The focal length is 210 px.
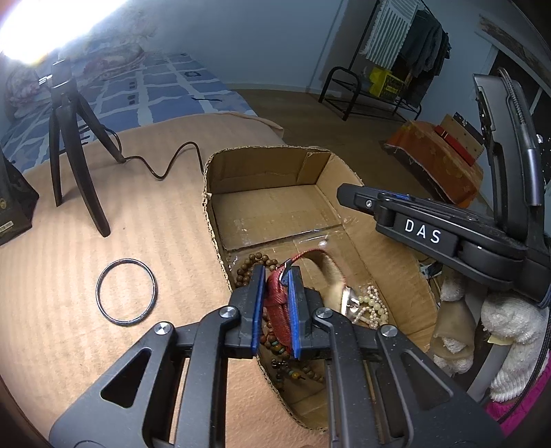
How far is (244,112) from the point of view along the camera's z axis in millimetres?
461

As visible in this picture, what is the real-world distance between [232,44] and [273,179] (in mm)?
1446

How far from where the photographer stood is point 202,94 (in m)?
0.495

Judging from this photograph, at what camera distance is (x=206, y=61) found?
3.653 ft

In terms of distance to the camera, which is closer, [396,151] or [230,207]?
[230,207]

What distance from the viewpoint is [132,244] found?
192mm

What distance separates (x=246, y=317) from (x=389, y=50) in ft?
6.797

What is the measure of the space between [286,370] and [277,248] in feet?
0.413

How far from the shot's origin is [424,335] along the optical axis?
0.498 feet

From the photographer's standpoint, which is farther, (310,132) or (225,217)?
(310,132)

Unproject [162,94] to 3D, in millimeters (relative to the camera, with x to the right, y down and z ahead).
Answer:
(-315, -340, 456)

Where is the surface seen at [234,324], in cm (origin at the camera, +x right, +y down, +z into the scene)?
(-1.6, 4.2, 7.5)

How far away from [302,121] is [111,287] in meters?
1.347

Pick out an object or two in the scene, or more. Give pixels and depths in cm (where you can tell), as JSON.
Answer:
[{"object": "black tripod", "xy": [74, 152]}, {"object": "open cardboard box", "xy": [269, 214], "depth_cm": 25.1}, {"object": "metal buckle", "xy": [346, 299]}, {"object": "thin metal bangle", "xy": [126, 291]}]

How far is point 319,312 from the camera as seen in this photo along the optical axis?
0.260 feet

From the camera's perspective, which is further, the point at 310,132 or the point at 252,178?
the point at 310,132

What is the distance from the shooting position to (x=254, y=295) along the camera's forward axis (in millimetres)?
89

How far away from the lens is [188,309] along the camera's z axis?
0.556ft
